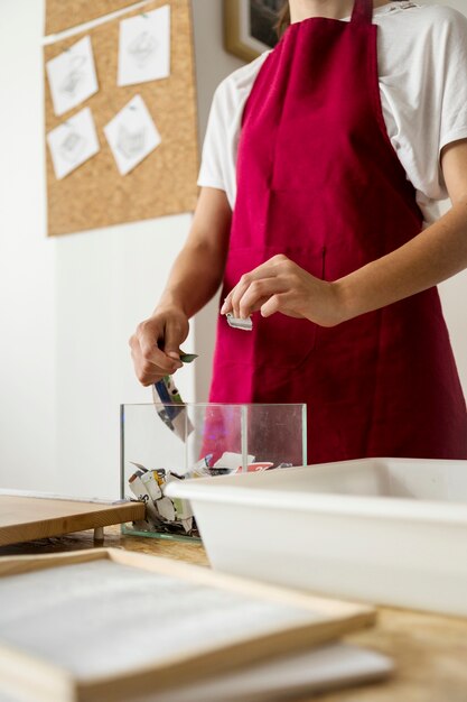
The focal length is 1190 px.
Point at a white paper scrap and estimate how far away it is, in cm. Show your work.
Pixel: (72, 76)
Edges: (59, 114), (86, 36)
Size in pixels = sqrt((86 - 59)**2 + (114 - 36)**2) = 83 px
Actual size ~ 18.4 cm
Depth = focal length * actual size / size in pixels = 1190 * 18.4 / 83 = 263.8 cm
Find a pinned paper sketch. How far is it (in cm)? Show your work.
Pixel: (145, 47)
Edges: (131, 84), (158, 8)
Size in pixels = sqrt((158 - 131)**2 + (84 - 8)**2) = 81 px
Actual size ~ 16.7 cm
Depth = focal length * actual size / size in pixels = 1190 * 16.7 / 81 = 245.3 cm
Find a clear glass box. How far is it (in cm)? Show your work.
Pixel: (199, 452)
Edges: (121, 481), (305, 414)
Size in pixels = sqrt((305 - 121)**2 + (481 - 414)**2) = 196 px
Actual size ~ 21.7 cm
Depth = focal length * actual size / size in pixels = 1190 * 21.7 / 196 = 131.8 cm
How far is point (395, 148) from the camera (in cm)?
163.4
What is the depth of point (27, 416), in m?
2.789
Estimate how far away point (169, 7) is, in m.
2.392
